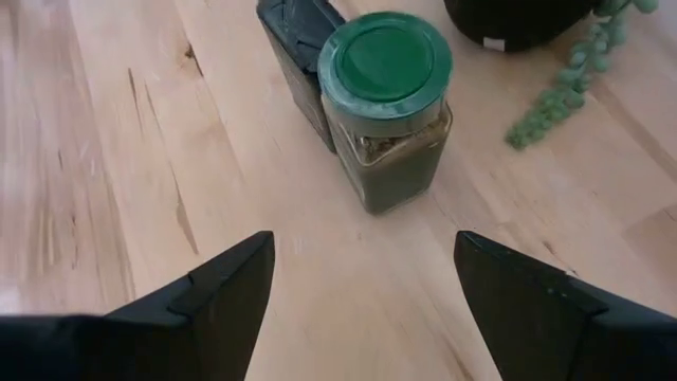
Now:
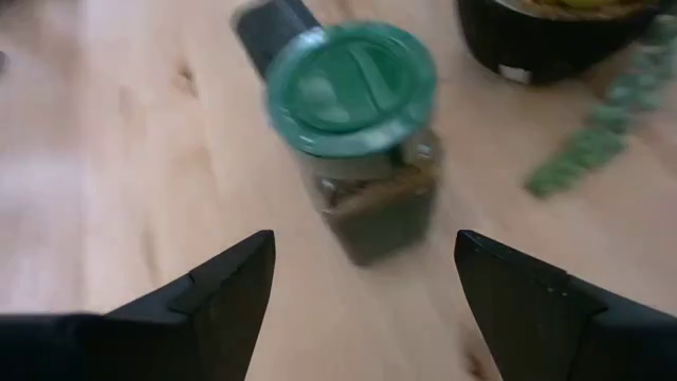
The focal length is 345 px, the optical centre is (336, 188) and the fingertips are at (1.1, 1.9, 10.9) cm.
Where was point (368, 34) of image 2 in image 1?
[399, 23]
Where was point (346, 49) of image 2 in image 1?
[382, 34]
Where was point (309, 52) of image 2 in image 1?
[352, 36]
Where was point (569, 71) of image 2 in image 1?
[537, 40]
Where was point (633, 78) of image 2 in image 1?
[589, 45]
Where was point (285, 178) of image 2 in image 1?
[296, 143]
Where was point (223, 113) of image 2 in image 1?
[231, 89]
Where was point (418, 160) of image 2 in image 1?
[434, 121]
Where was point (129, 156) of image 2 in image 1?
[146, 134]
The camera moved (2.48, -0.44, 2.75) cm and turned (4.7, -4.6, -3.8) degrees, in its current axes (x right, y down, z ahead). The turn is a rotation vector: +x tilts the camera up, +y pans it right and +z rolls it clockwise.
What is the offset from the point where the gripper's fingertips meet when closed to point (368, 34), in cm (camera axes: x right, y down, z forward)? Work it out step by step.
Match in image 1: (399, 23)
Lens distortion: small
Without the rotation = (399, 23) rotated by (-4.7, 4.6, 3.8) degrees = (435, 59)
Disparity in x = 435 − 368 = 67 px
Pixels from centre = 435 − 336 = 99 px
Depth = (focal length × move right − pixels from centre × move ahead) ÷ disparity = (345 × 2.48 − 99 × 2.75) ÷ 67 = (855.6 − 272.25) ÷ 67 = 583.35 ÷ 67 = 8.7 cm
Right of the camera = (x − centre x) × depth ÷ focal length = (368 − 336) × 8.7 ÷ 345 = 0.8 cm
Down from the camera = (y − centre y) × depth ÷ focal length = (34 − 188) × 8.7 ÷ 345 = -3.9 cm
Offset = (right, down, depth) − fingertips = (0.8, -3.9, 8.7) − (1.1, 1.9, 10.9) = (-0.3, -5.8, -2.2) cm
Is that point where the fingertips would close? no
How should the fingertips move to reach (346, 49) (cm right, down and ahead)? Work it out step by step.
Match in image 1: (382, 34)
Lens distortion: small
Without the rotation = (382, 34) rotated by (-4.7, 4.6, 3.8) degrees = (418, 69)
Disparity in x = 418 − 346 = 72 px
Pixels from centre = 418 − 336 = 82 px
Depth = (focal length × move right − pixels from centre × move ahead) ÷ disparity = (345 × 2.48 − 82 × 2.75) ÷ 72 = (855.6 − 225.5) ÷ 72 = 630.1 ÷ 72 = 8.8 cm
Right of the camera = (x − centre x) × depth ÷ focal length = (346 − 336) × 8.8 ÷ 345 = 0.3 cm
Down from the camera = (y − centre y) × depth ÷ focal length = (49 − 188) × 8.8 ÷ 345 = -3.5 cm
Offset = (right, down, depth) − fingertips = (0.3, -3.5, 8.8) − (1.1, 1.9, 10.9) = (-0.8, -5.4, -2.1) cm
Is that point where the fingertips would close? no
